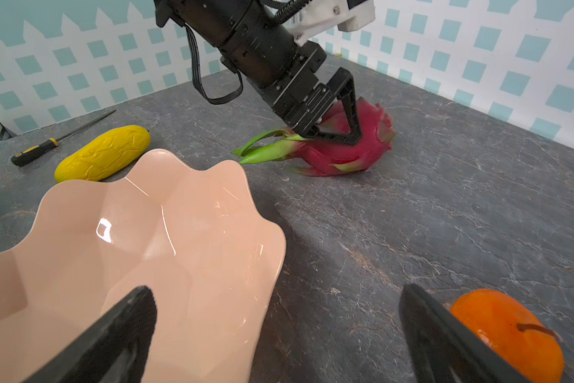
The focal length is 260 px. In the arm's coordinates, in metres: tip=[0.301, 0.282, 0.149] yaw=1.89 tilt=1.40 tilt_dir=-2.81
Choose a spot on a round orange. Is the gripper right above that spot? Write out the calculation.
Round orange: pixel (508, 332)
Spot straight below the gripper: below the picture
Offset right in the picture ~ 0.144 m
Offset up in the picture ~ 0.024 m
Picture right, in the arm's axes = (cos(yaw), sin(yaw)) = (cos(1.89), sin(1.89)) = (-0.314, 0.949)
Picture up, in the arm's axes = (-sin(yaw), cos(yaw)) = (-0.949, -0.314)
Move = offset right * picture right + offset up * picture up = 0.144 * (-0.314, 0.949) + 0.024 * (-0.949, -0.314) = (-0.068, 0.129) m
Target = tip + move = (0.301, 0.282) + (-0.068, 0.129) = (0.233, 0.411) m
Length of the move = sqrt((-0.068)**2 + 0.129**2) = 0.146 m
Lined up (within 0.02 m)? 0.146 >= 0.02, so no
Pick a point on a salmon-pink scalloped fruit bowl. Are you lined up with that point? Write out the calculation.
Salmon-pink scalloped fruit bowl: pixel (113, 235)
Spot straight below the gripper: below the picture
Offset right in the picture ~ -0.175 m
Offset up in the picture ~ 0.126 m
Picture right, in the arm's axes = (cos(yaw), sin(yaw)) = (cos(1.89), sin(1.89)) = (-0.314, 0.949)
Picture up, in the arm's axes = (-sin(yaw), cos(yaw)) = (-0.949, -0.314)
Move = offset right * picture right + offset up * picture up = -0.175 * (-0.314, 0.949) + 0.126 * (-0.949, -0.314) = (-0.065, -0.206) m
Target = tip + move = (0.301, 0.282) + (-0.065, -0.206) = (0.236, 0.076) m
Length of the move = sqrt((-0.065)**2 + (-0.206)**2) = 0.216 m
Lined up (within 0.02 m)? 0.216 >= 0.02, so no
